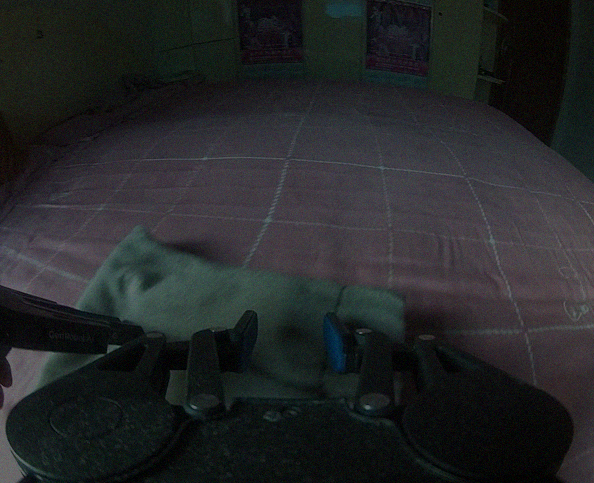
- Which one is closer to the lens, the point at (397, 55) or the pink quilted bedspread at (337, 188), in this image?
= pink quilted bedspread at (337, 188)
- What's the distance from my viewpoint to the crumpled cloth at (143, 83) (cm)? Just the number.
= 107.0
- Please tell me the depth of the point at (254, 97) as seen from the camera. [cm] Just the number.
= 85.0
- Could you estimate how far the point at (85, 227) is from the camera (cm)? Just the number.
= 36.6
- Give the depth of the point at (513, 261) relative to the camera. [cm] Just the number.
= 28.2
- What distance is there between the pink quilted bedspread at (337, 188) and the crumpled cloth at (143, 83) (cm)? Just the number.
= 123.0
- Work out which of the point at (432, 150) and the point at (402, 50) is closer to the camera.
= point at (432, 150)
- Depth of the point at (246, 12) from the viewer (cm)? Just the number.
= 127.4
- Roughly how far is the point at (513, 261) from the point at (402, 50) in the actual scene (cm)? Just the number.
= 158.7
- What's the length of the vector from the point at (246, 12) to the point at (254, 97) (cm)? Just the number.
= 98.6
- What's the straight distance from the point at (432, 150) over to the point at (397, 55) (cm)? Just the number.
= 127.8
